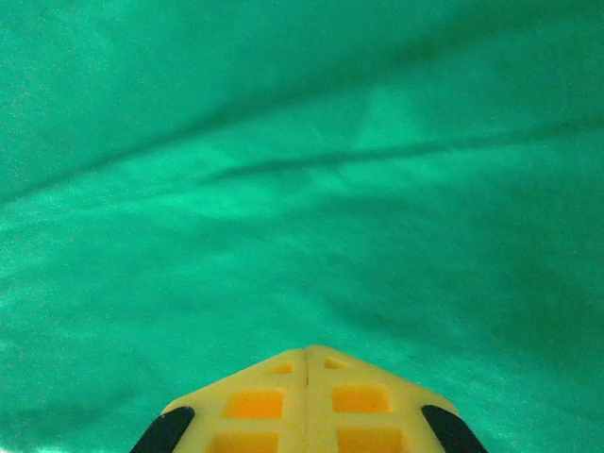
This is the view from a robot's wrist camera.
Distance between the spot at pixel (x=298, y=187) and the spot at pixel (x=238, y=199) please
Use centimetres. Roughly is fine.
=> 2
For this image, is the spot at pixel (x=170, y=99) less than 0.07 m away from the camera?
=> no
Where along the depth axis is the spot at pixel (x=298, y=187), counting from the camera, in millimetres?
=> 107
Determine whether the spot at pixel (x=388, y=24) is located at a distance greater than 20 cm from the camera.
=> no
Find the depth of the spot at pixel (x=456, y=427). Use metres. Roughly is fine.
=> 0.06
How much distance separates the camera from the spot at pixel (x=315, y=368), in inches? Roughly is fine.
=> 3
